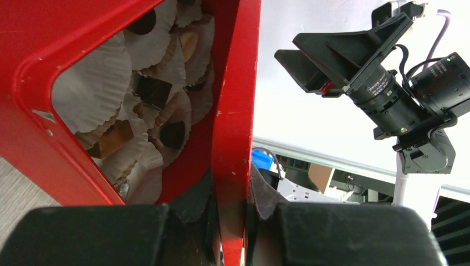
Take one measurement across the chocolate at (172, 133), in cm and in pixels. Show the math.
Physical size ≈ 3.0 cm
Edge pixels: (172, 123), (172, 148)
Size in the image = 148 - 123 = 25 px
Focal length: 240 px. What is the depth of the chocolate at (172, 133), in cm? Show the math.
Distance from the camera = focal length · physical size / size in the image = 240 · 3.0 / 25 = 28.8 cm
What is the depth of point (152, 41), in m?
0.19
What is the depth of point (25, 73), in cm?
7.2
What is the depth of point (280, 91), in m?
0.72
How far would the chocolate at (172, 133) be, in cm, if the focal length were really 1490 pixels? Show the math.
Distance from the camera = focal length · physical size / size in the image = 1490 · 3.0 / 25 = 178.8 cm
